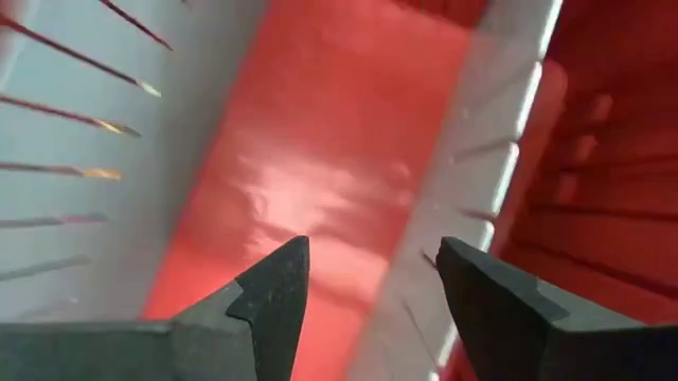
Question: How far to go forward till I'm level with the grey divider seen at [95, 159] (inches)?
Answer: roughly 4.2 inches

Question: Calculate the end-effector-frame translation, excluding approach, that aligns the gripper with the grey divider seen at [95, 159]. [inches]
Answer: 6.5 inches left; 0.0 inches up

